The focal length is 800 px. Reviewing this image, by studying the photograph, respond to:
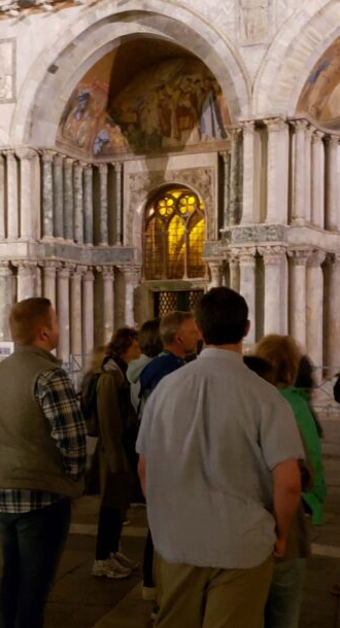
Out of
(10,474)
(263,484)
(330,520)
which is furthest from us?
(330,520)

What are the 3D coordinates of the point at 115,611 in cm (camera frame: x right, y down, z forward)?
(-35, 191, 516)

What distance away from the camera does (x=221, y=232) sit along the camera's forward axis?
1692cm

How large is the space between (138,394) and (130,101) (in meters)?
14.6

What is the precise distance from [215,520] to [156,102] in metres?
16.9

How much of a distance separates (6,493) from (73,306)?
575 inches

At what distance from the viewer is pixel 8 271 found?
17216 millimetres

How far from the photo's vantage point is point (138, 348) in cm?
669

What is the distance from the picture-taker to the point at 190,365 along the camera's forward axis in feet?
9.85

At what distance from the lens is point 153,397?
3.12m

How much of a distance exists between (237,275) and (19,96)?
6257 mm

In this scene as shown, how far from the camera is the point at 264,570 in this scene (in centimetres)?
295

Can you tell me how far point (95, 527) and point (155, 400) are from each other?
186 inches

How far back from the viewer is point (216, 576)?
2.92m

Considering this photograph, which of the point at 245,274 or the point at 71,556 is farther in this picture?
the point at 245,274

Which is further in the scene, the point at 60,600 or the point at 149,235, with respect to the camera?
the point at 149,235

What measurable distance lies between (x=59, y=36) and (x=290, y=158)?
18.6 ft

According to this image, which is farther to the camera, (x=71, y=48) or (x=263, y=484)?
(x=71, y=48)

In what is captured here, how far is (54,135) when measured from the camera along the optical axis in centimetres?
1758

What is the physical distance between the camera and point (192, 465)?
292cm

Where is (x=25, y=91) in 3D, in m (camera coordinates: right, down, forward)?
(-3.10, -4.77, 17.00)

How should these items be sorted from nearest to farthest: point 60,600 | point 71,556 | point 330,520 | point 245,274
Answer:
point 60,600
point 71,556
point 330,520
point 245,274

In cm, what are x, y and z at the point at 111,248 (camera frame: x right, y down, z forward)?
(-138, -155, 1887)
